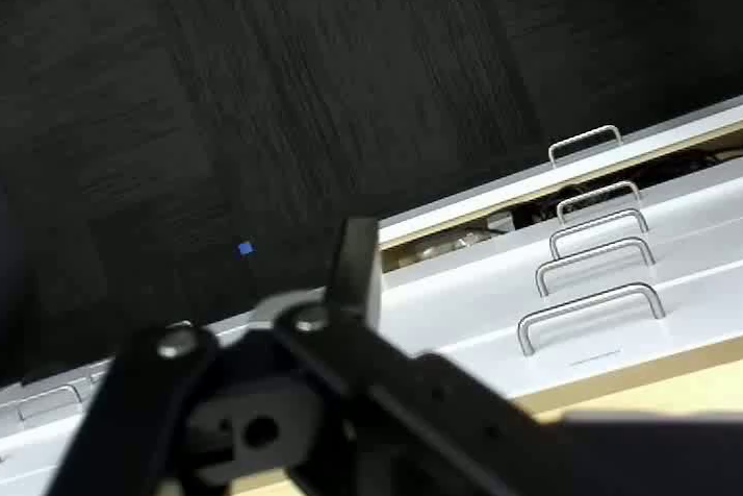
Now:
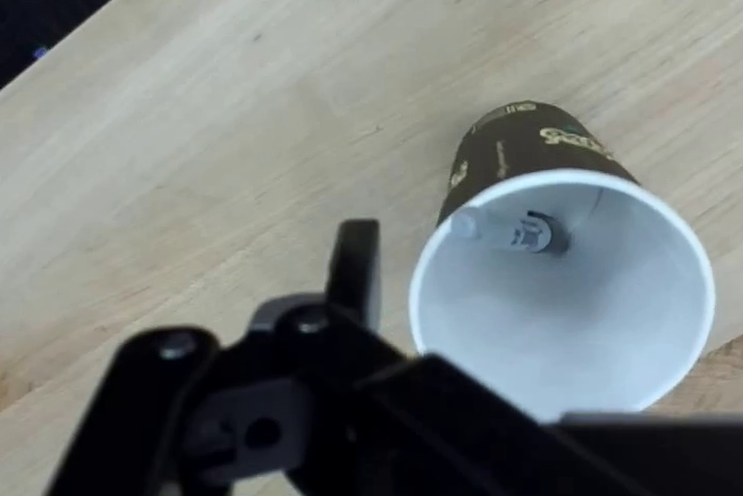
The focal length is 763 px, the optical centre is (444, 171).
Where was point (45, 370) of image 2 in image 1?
out of view
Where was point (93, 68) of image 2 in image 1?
hidden
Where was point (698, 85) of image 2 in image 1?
out of view
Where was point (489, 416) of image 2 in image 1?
on the gripper
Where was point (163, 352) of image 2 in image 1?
on the gripper
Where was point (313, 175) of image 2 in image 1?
out of view
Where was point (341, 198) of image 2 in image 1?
out of view
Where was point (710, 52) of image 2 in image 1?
out of view
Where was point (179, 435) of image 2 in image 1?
on the gripper
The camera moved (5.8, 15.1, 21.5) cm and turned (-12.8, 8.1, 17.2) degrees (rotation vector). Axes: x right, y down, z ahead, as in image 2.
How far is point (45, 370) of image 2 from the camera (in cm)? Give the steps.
Same point in image 1: out of view, so can't triangulate
Depth by eye: about 36.1 cm
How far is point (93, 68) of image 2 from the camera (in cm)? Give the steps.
Same point in image 1: hidden, so can't triangulate
Depth by eye: about 30.5 cm
